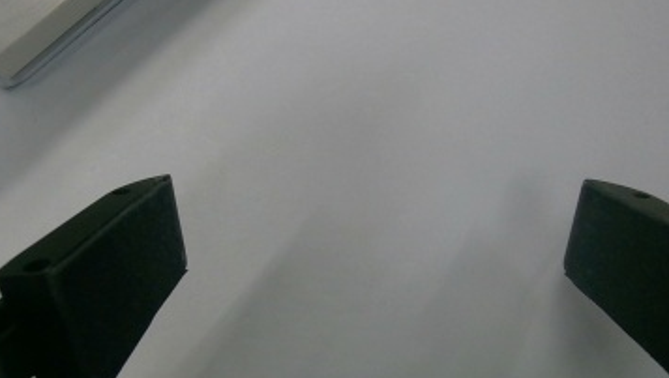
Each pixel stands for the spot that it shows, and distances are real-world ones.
Between pixel (12, 307) and pixel (636, 326), what's the distance? Round it.
=> 10 centimeters
For this image, is the camera closer to pixel (14, 87) or not, when compared with pixel (656, 23)? (yes/no)
=> no
Estimate the distance from the camera to pixel (124, 169). Round it.
=> 15 centimeters
I'd like the distance from the camera to pixel (218, 29). Round it.
=> 17 centimeters
Relative to the camera, is pixel (636, 326) nearer than pixel (72, 122)? (yes/no)
=> yes
Work out how far pixel (12, 307) is from the camera's viewpoint. Round it.
=> 6 centimeters
